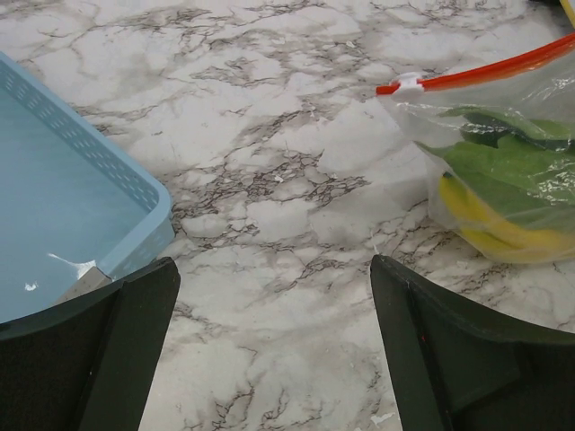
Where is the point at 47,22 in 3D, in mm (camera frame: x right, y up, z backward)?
(-265, 215, -379)

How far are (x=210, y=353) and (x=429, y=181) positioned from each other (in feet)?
0.845

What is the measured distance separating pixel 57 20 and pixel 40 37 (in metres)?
0.029

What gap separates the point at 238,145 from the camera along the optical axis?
0.351m

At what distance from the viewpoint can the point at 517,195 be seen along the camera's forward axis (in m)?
0.229

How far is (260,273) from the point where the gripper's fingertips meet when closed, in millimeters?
161

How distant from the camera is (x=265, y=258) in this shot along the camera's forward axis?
31.2cm

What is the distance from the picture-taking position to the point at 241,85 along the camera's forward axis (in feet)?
1.240

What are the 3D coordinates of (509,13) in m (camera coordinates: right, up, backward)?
(0.300, 0.282, -0.477)

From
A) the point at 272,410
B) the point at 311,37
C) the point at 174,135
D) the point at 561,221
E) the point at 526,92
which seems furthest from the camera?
the point at 311,37

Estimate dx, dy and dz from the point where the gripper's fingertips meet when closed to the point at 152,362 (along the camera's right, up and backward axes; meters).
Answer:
(-0.040, -0.030, 0.030)

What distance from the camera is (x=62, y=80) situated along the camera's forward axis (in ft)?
1.162

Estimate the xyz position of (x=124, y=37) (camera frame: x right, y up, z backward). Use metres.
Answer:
(-0.183, 0.202, -0.384)

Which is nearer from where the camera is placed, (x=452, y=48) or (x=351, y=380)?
(x=351, y=380)

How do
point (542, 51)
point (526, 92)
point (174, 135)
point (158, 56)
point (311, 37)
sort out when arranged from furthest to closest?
1. point (311, 37)
2. point (158, 56)
3. point (174, 135)
4. point (526, 92)
5. point (542, 51)

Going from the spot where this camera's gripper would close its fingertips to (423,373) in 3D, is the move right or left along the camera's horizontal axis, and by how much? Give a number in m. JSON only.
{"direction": "right", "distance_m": 0.043}

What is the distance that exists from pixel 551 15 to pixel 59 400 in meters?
0.664

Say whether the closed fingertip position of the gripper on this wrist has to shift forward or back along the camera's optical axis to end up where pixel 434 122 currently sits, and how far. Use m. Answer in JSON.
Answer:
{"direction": "forward", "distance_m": 0.062}

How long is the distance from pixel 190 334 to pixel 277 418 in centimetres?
9.4

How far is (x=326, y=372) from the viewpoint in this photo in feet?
0.931

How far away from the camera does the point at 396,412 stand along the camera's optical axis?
27.9cm

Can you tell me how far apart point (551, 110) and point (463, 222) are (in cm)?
10.4

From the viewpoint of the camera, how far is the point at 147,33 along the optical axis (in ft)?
1.279

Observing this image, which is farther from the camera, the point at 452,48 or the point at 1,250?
the point at 452,48

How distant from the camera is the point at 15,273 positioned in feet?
0.917

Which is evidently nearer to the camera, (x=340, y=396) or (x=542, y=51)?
(x=542, y=51)

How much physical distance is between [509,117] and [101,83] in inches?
14.47
